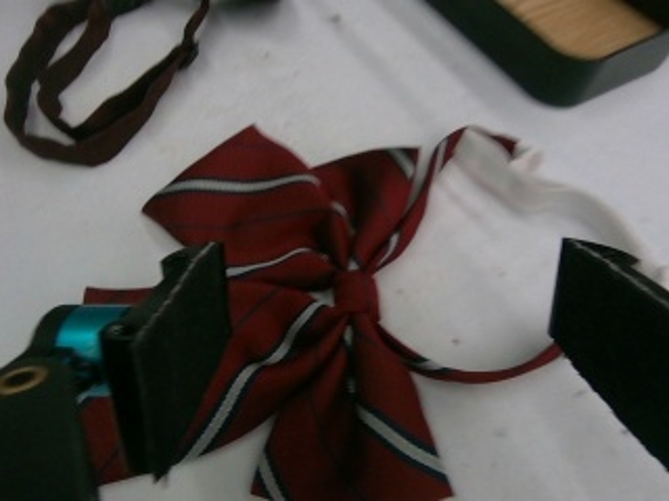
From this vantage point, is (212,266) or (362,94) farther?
(362,94)

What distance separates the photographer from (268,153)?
19.3cm

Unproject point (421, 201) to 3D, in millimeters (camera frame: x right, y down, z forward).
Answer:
(35, -20, 184)

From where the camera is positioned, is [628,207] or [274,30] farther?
[274,30]

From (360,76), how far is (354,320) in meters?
0.14

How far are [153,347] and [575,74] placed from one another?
220mm

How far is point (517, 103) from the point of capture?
228mm

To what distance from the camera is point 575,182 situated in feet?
0.67

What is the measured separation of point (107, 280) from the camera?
0.17m

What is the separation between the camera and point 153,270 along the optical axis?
0.17 meters

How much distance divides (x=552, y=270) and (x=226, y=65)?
0.18 meters

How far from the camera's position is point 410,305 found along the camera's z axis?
0.553 feet

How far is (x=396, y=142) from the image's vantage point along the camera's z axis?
0.21 metres

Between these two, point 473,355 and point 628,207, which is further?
point 628,207

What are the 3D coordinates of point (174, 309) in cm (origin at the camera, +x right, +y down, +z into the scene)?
(-2.7, 1.0, 7.7)

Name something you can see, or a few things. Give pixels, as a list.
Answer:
- red striped bow tie [339,314]

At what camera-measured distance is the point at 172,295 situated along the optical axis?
0.08m

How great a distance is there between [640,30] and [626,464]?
231 millimetres
